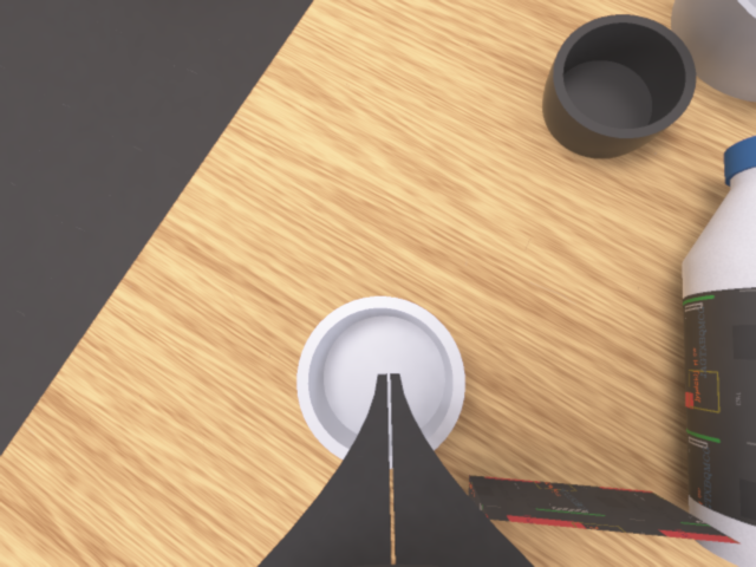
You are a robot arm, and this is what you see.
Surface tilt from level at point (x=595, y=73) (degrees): 0
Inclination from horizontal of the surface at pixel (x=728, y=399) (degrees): 67
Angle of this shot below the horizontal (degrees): 80
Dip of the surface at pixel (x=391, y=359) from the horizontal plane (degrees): 0
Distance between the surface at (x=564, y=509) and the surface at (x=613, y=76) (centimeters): 21
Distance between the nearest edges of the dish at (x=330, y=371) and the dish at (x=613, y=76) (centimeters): 11
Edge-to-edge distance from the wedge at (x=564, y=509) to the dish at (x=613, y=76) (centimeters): 16
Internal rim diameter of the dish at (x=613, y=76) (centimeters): 5
